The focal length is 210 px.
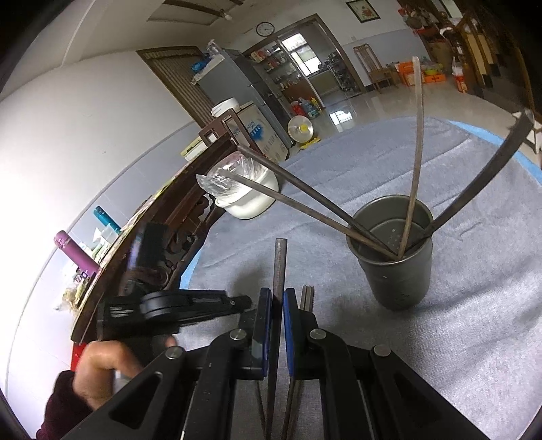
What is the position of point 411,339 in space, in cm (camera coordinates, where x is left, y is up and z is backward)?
(-13.9, -10.2, -15.8)

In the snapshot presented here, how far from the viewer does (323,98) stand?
11.964ft

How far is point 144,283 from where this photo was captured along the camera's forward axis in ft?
0.49

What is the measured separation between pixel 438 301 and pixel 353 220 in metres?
0.13

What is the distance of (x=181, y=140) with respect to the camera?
1862 mm

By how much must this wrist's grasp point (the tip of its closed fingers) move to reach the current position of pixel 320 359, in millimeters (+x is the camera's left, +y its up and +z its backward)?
(-17, -10, 60)

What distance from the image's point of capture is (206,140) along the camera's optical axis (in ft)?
4.95

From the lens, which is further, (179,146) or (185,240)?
(179,146)

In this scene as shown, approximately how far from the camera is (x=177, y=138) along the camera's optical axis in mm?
1823

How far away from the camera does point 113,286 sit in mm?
380

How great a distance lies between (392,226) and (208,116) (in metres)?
2.76

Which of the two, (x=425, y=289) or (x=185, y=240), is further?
(x=185, y=240)

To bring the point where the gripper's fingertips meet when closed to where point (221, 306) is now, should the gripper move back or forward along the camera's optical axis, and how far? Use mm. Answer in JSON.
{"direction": "forward", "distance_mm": 38}

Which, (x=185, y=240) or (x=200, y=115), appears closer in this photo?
(x=185, y=240)

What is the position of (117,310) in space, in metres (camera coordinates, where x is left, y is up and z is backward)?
(0.114, -0.052, -0.113)

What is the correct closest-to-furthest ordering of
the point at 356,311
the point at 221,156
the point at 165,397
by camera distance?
the point at 165,397, the point at 356,311, the point at 221,156

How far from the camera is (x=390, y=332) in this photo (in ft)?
0.58

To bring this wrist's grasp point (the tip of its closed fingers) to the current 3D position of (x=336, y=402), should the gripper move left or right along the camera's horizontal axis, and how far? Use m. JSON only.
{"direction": "right", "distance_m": 0.017}

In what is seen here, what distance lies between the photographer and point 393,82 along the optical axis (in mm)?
2553

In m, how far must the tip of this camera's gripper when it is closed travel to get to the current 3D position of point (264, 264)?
0.25

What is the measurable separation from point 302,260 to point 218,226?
372mm

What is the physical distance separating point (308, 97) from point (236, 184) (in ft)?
13.39

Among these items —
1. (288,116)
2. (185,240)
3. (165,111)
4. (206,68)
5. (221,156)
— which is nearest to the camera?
(185,240)

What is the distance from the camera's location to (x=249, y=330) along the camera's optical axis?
0.09m

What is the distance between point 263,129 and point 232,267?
6.922 ft

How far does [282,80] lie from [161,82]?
8.472 ft

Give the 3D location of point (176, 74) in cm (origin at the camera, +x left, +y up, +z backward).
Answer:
(127.7, 216.6, -188.3)
